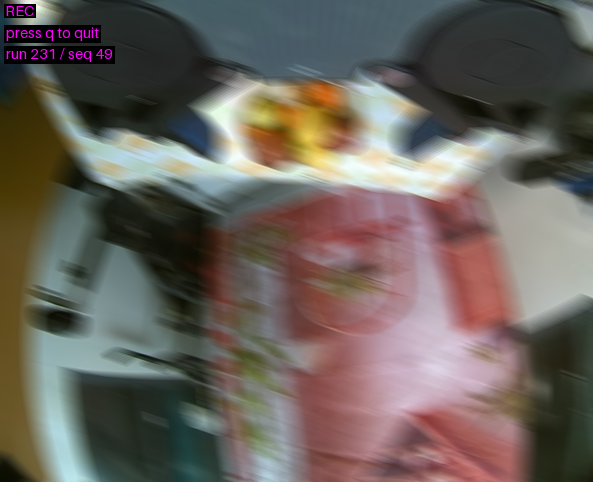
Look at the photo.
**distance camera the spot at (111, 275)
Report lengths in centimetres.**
The distance from the camera to the spot at (111, 275) is 110.1 cm.

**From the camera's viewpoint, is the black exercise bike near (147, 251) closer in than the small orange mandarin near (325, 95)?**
no

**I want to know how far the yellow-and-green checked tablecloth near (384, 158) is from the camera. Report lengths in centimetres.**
The photo places the yellow-and-green checked tablecloth near (384, 158) at a depth of 55.9 cm.

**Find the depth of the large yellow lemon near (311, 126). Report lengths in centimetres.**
The z-distance from the camera to the large yellow lemon near (311, 126) is 36.5 cm.

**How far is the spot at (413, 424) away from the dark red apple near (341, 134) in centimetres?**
Going straight from the spot at (413, 424) to the dark red apple near (341, 134) covers 90.2 cm.

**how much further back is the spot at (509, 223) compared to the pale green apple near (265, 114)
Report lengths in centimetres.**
Relative to the camera, the spot at (509, 223) is deeper than the pale green apple near (265, 114) by 64.0 cm.

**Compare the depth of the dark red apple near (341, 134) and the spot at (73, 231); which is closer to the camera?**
In this photo, of the dark red apple near (341, 134) and the spot at (73, 231), the one closer to the camera is the dark red apple near (341, 134).

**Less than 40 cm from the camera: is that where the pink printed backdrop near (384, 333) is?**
no

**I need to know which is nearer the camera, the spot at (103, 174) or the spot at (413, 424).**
Between the spot at (413, 424) and the spot at (103, 174), the nearer to the camera turns out to be the spot at (103, 174).

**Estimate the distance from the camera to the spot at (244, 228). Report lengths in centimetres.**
In camera coordinates, the spot at (244, 228) has a depth of 130.8 cm.

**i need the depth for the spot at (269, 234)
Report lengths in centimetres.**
The distance from the camera to the spot at (269, 234) is 122.7 cm.

